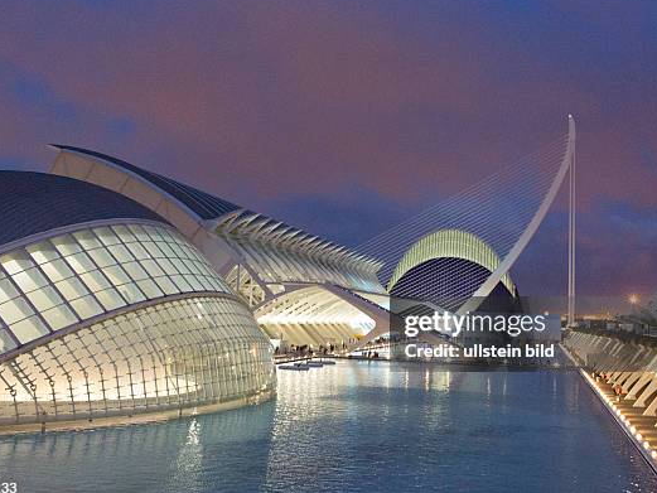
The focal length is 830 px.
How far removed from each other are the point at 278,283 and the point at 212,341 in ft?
93.4

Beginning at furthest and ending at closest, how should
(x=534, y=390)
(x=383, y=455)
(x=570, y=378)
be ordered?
(x=570, y=378) → (x=534, y=390) → (x=383, y=455)

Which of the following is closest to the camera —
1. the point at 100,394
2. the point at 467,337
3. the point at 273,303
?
the point at 100,394

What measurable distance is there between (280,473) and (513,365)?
37.4 meters

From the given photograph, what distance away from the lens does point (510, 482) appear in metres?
15.3

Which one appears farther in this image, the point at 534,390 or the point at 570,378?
the point at 570,378

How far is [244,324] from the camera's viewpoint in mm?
28997

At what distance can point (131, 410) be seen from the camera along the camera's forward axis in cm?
2147

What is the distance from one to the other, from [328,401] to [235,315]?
174 inches

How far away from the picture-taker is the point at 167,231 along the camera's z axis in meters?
29.3

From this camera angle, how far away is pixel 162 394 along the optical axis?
22618 mm

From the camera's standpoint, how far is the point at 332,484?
1482 cm

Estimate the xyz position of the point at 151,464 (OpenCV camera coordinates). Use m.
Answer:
(-3.43, 4.24, 16.00)

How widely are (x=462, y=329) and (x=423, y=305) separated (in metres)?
6.82

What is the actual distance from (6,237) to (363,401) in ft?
41.4

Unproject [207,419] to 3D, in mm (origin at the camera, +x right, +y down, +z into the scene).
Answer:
(-3281, 4682, 22348)

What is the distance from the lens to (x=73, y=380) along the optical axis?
2068 centimetres

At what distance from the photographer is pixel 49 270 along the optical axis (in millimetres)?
22767

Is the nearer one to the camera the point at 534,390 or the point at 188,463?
the point at 188,463

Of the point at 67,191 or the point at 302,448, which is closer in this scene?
the point at 302,448

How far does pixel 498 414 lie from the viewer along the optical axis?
2528 cm

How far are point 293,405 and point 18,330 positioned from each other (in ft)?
30.3

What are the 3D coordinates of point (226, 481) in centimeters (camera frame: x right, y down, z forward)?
(-183, 421, 1480)
